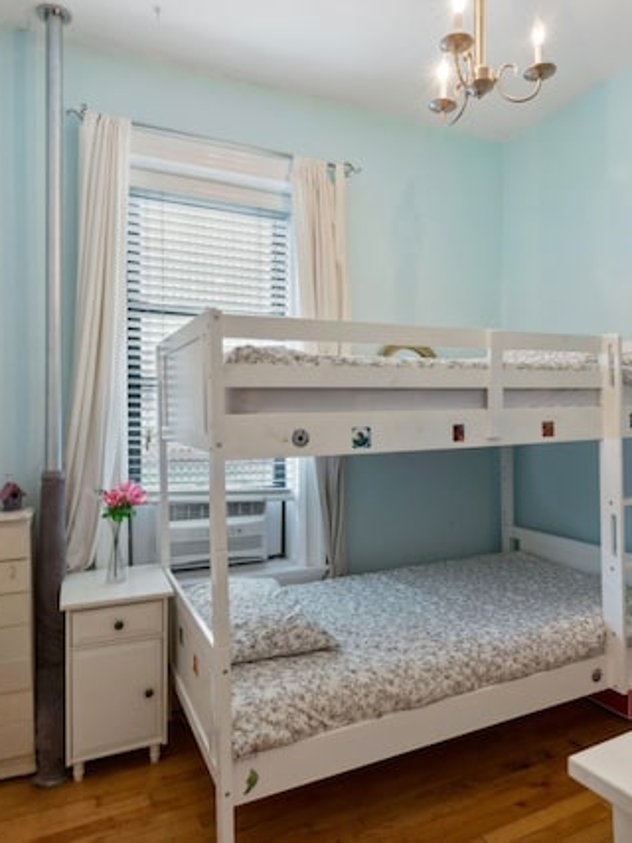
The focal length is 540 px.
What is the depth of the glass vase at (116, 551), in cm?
218.2
